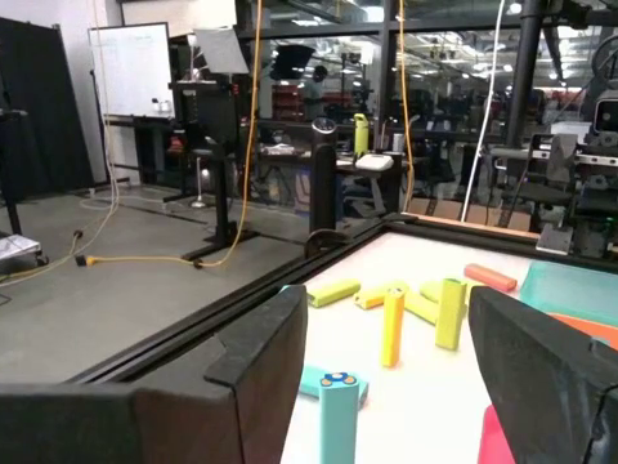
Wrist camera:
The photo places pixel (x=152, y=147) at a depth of 482 cm.
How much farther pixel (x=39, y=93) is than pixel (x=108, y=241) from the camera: 74 cm.
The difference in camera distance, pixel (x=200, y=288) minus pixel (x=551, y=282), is 223 cm.
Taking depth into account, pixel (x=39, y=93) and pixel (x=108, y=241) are 189 cm apart.
